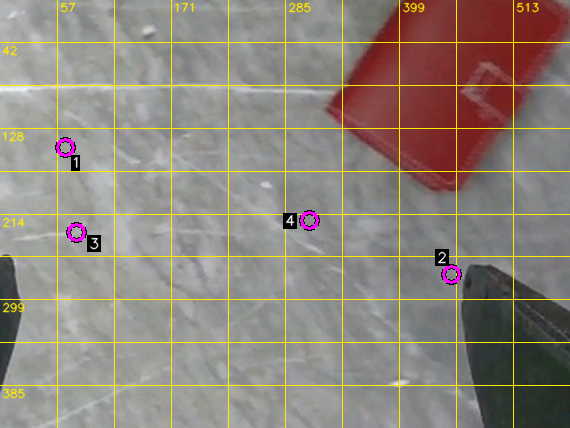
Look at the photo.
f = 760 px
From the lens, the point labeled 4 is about 401 millimetres away.
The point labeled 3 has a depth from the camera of 393 millimetres.
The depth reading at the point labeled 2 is 411 millimetres.
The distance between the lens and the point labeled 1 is 387 millimetres.
